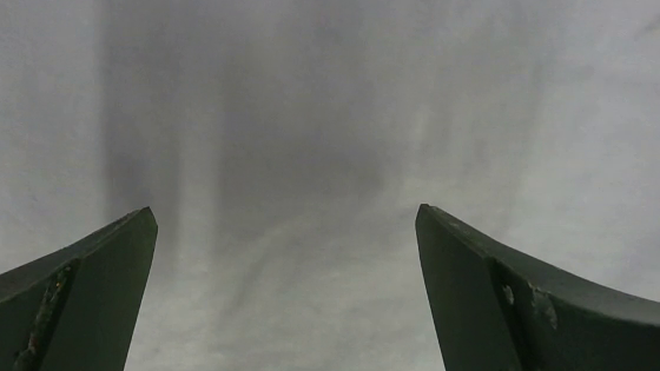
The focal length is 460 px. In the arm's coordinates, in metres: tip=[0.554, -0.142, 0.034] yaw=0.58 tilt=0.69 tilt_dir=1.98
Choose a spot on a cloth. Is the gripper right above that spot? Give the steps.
Cloth: at (276, 61)
Going straight down, the gripper lands at: (278, 203)
Offset right in the picture ≈ -0.001 m
Offset up in the picture ≈ 0.050 m
Picture right, in the arm's axes = (cos(yaw), sin(yaw)) = (cos(0.58), sin(0.58)) = (0.836, 0.548)
Picture up, in the arm's axes = (-sin(yaw), cos(yaw)) = (-0.548, 0.836)
Move = offset right × picture right + offset up × picture up = -0.001 × (0.836, 0.548) + 0.050 × (-0.548, 0.836) = (-0.028, 0.041) m
Goal = tip + move = (0.554, -0.142) + (-0.028, 0.041) = (0.526, -0.101) m
Length of the move = √((-0.028)² + 0.041²) = 0.050 m
Lined up (within 0.02 m)? 0.050 ≥ 0.02, so no
